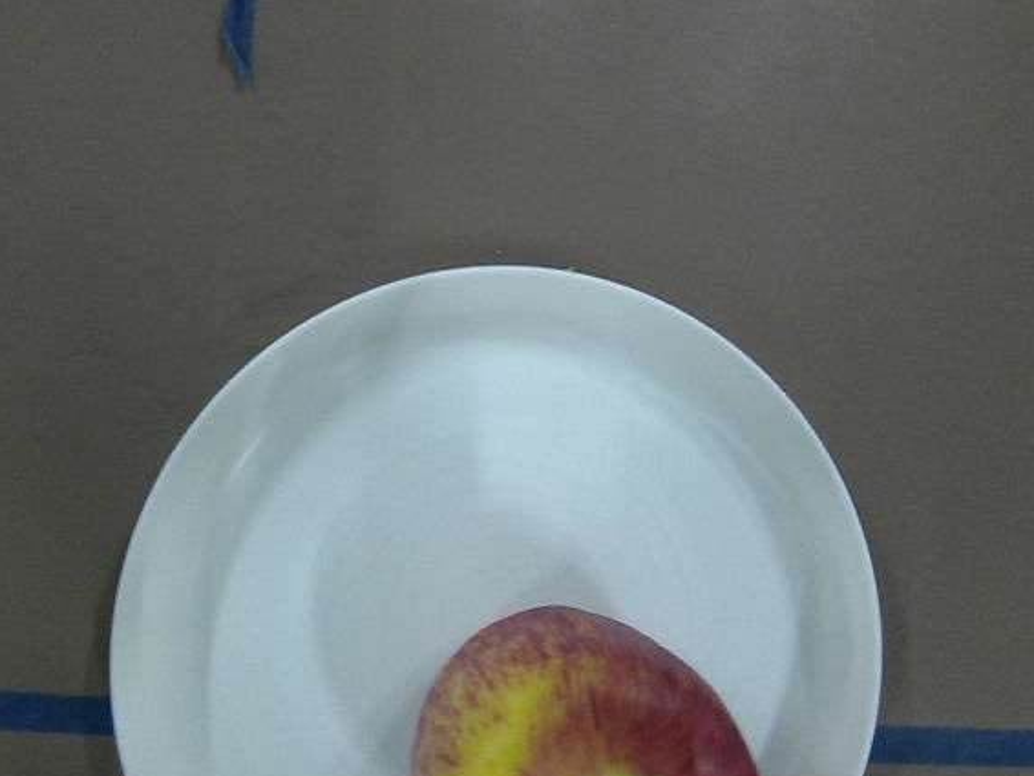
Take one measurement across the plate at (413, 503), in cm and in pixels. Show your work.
Real span: about 17.9 cm
Opposite edges: (130, 549), (866, 549)
Apparent span = 866 - 130 = 736 px
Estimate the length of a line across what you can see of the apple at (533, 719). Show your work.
Real span: about 7.1 cm
Opposite edges: (421, 719), (731, 719)
Apparent span = 731 - 421 = 310 px
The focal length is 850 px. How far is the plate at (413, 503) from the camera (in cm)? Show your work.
Depth = focal length * real span / apparent span = 850 * 17.9 / 736 = 20.7 cm
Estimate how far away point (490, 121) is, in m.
0.232
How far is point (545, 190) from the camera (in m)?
0.231
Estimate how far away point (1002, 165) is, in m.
0.237
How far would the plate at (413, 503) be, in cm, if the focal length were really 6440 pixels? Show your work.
Depth = focal length * real span / apparent span = 6440 * 17.9 / 736 = 156.6 cm
